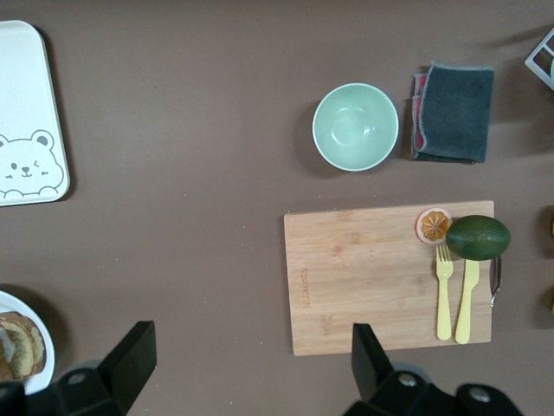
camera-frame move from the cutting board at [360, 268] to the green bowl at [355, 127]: 14 millimeters left, 216 millimeters up and 27 millimeters back
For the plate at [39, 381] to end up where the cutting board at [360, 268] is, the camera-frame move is 525 millimeters right, 191 millimeters up and 17 millimeters back.
